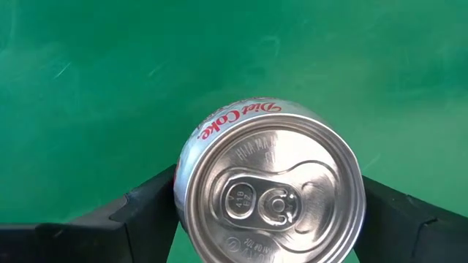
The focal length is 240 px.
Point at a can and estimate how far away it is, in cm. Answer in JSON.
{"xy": [270, 196], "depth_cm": 7.6}
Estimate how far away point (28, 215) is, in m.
0.199
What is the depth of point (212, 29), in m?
0.209
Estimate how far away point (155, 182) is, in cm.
8.2
